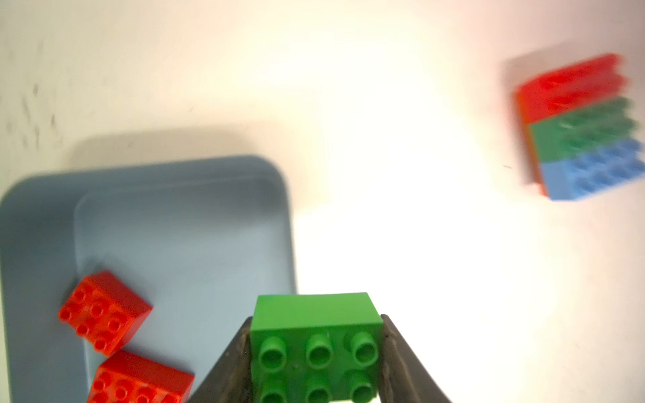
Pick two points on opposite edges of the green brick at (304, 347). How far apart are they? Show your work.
Real span ≈ 4.2 cm
Edge pixels: (251, 347), (380, 347)
Span in the image = 380 - 251 = 129 px
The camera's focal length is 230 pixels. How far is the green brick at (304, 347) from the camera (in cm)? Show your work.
Distance from the camera = focal length * real span / span in the image = 230 * 4.2 / 129 = 7.5 cm
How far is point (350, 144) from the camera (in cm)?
19.9
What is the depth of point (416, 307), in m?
0.201
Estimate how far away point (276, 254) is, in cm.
19.4
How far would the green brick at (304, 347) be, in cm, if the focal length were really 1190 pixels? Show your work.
Distance from the camera = focal length * real span / span in the image = 1190 * 4.2 / 129 = 38.7 cm
